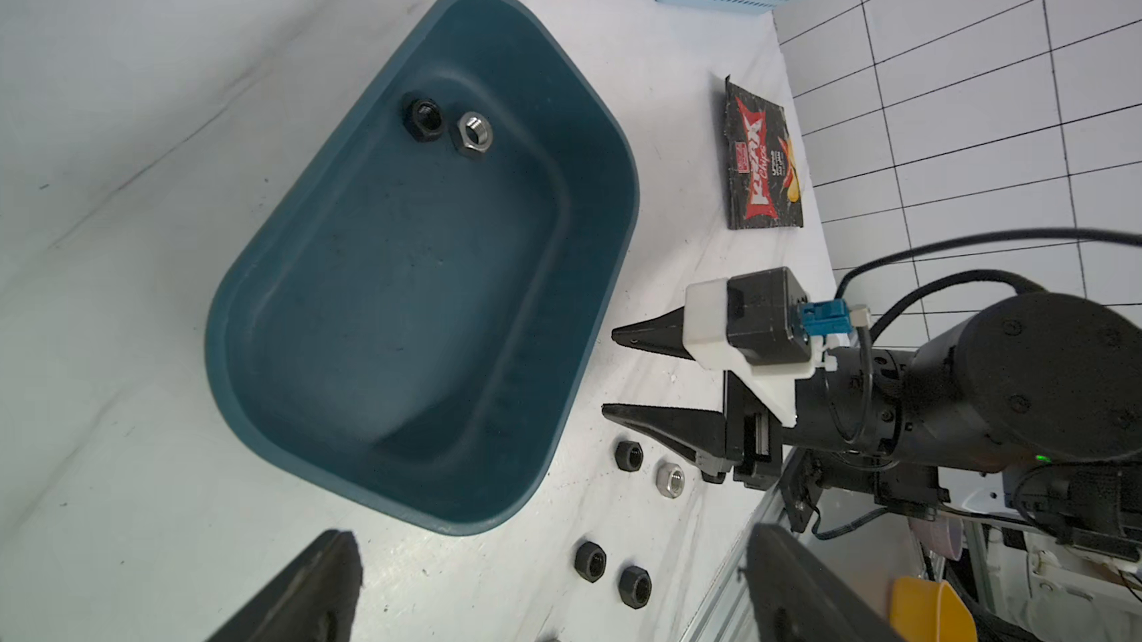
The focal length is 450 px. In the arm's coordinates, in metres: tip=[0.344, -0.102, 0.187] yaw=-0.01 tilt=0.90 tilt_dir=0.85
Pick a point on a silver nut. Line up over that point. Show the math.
Silver nut: pixel (473, 135)
Going straight down, the gripper lands at: (324, 446)
Offset right in the picture ≈ 0.076 m
Offset up in the picture ≈ 0.175 m
Picture right, in the arm's axes = (cos(yaw), sin(yaw)) = (cos(-0.01), sin(-0.01)) = (1.000, -0.010)
Picture up, in the arm's axes = (-sin(yaw), cos(yaw)) = (0.010, 1.000)
Move = offset right × picture right + offset up × picture up = 0.076 × (1.000, -0.010) + 0.175 × (0.010, 1.000) = (0.078, 0.174) m
New position = tip + move = (0.344, -0.102) + (0.078, 0.174) = (0.422, 0.072) m
Distance to move = √(0.078² + 0.174²) = 0.191 m
Lined up to begin with (within 0.02 m)? 0.191 ≥ 0.02, so no
